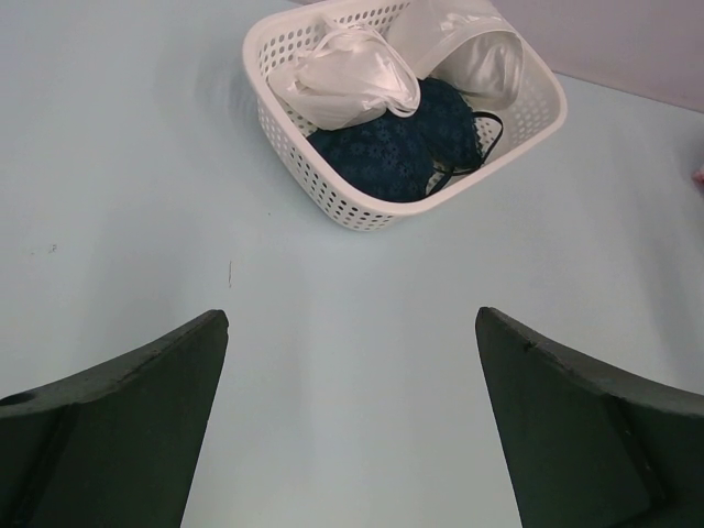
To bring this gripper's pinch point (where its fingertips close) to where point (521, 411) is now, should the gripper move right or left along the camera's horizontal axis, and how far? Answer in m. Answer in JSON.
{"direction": "right", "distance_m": 0.045}

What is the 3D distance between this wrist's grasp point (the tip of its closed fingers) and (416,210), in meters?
0.229

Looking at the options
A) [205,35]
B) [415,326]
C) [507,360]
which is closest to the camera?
[507,360]

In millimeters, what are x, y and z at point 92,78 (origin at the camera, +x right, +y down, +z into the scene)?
(-249, -179, 403)

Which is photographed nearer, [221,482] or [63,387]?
[63,387]

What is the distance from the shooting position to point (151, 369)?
0.309 feet

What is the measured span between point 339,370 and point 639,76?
0.717 meters

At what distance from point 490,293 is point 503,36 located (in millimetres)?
266

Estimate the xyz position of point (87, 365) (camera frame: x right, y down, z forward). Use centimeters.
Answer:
(-19.7, 7.2, 31.2)

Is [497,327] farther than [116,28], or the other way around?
[116,28]

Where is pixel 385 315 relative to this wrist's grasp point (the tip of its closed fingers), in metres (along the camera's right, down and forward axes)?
(0.030, 0.027, 0.257)

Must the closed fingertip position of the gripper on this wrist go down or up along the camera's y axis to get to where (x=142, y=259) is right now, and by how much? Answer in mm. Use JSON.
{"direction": "up", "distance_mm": 25}

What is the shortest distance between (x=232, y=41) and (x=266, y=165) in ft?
0.547

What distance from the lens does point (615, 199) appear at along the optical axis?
23.06 inches

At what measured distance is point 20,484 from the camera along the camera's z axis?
60 millimetres

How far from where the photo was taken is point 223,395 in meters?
0.335

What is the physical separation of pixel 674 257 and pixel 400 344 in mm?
439

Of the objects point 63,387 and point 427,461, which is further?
point 427,461

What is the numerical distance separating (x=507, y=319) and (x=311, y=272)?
28.3 centimetres

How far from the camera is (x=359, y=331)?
0.392 m

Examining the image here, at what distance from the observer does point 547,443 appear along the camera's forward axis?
96 mm

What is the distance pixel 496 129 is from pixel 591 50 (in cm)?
27.4

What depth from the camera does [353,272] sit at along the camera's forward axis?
0.413 metres

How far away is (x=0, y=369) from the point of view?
0.968ft

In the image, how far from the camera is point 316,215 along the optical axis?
424 mm

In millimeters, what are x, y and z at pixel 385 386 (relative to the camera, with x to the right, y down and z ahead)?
(26, 105, 380)

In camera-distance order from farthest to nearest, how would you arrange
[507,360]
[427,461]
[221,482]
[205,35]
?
[205,35], [427,461], [221,482], [507,360]
